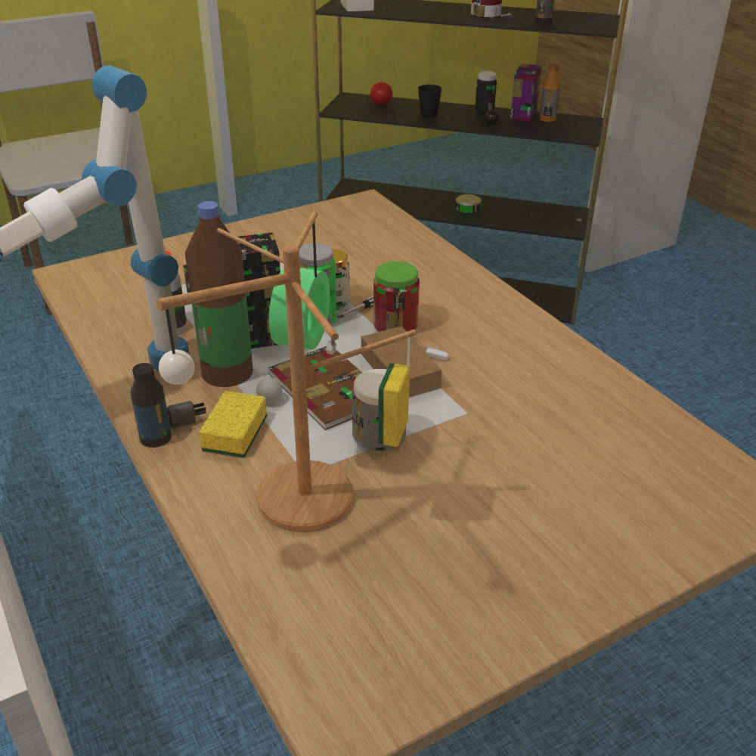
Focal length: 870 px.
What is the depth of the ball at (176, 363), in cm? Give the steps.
Real size ≈ 3.8 cm
Endpoints: (176, 350), (176, 384)
Apparent size = 384 − 350 = 34 px
Depth = focal length × real size / apparent size = 870 × 3.8 / 34 = 97.2 cm
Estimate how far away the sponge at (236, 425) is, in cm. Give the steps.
Real size ≈ 7.7 cm
Endpoints: (212, 412), (255, 436)
Apparent size = √((255 − 212)² + (436 − 412)²) = 49 px
Depth = focal length × real size / apparent size = 870 × 7.7 / 49 = 136.7 cm
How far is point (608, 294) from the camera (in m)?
3.097
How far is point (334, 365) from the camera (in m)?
1.504
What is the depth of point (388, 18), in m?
2.534
